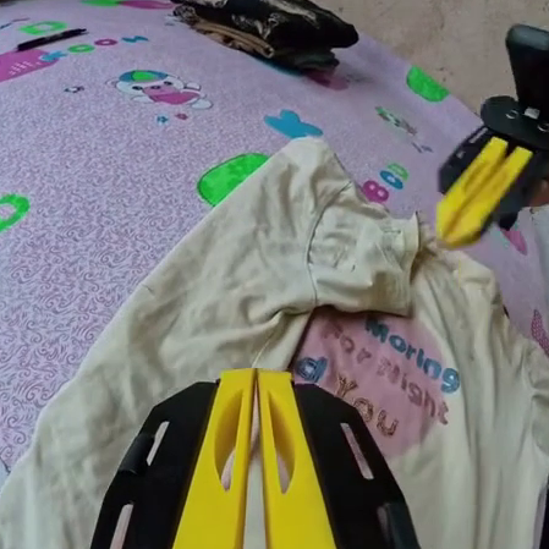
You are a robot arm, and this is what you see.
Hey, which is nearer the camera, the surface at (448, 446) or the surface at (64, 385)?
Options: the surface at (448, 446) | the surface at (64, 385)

the surface at (64, 385)

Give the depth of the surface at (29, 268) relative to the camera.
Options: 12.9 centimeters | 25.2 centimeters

25.2 centimeters

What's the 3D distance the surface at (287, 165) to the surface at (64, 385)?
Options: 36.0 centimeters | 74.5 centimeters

36.0 centimeters

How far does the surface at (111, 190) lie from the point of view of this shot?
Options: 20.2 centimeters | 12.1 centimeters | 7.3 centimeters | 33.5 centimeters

33.5 centimeters

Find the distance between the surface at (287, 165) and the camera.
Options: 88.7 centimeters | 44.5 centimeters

44.5 centimeters

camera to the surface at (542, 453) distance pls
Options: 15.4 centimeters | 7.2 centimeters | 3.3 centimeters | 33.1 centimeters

33.1 centimeters

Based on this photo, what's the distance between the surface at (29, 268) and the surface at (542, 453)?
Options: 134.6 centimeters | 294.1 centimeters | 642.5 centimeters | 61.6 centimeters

61.6 centimeters

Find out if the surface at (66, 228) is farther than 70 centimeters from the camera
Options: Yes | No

No

